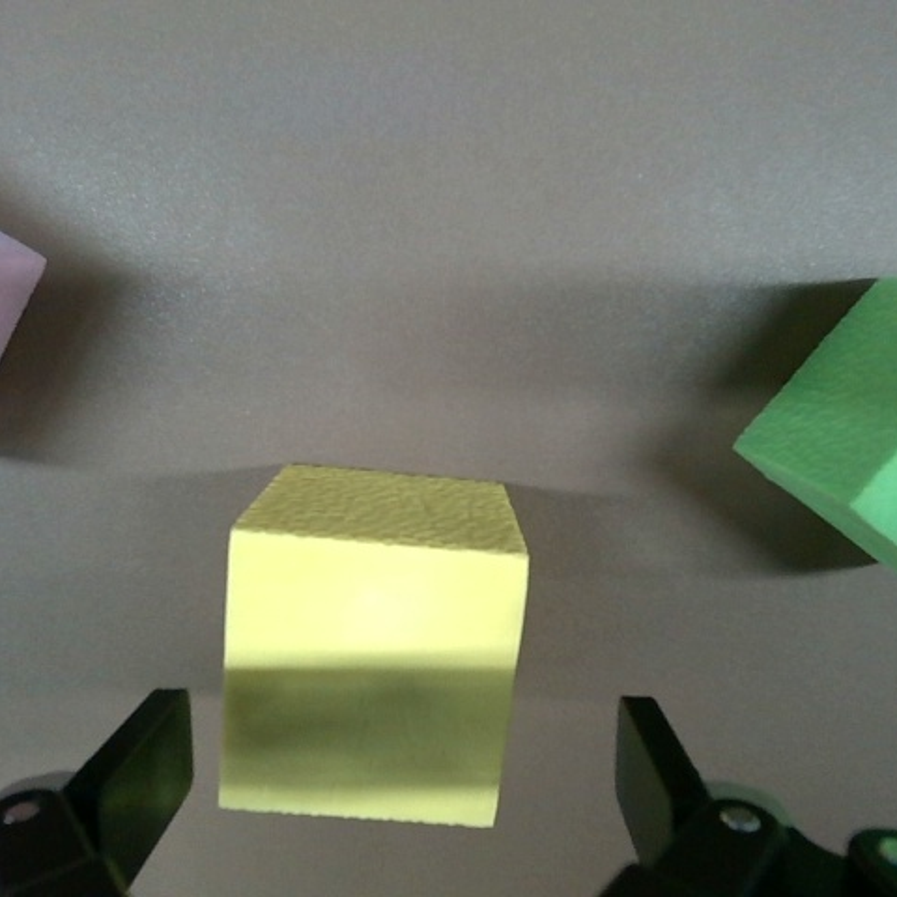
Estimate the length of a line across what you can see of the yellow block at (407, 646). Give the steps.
Real size: about 5.8 cm
Endpoints: (227, 634), (516, 654)
Size in pixels = sqrt((516 - 227)^2 + (654 - 634)^2) = 290 px
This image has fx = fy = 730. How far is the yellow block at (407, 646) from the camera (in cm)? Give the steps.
Depth = focal length * real size / size in pixels = 730 * 5.8 / 290 = 14.6 cm
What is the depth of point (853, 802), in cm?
22.8
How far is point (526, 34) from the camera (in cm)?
17.6
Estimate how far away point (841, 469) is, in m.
0.153
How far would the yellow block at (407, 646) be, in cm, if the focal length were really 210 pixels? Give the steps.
Depth = focal length * real size / size in pixels = 210 * 5.8 / 290 = 4.2 cm
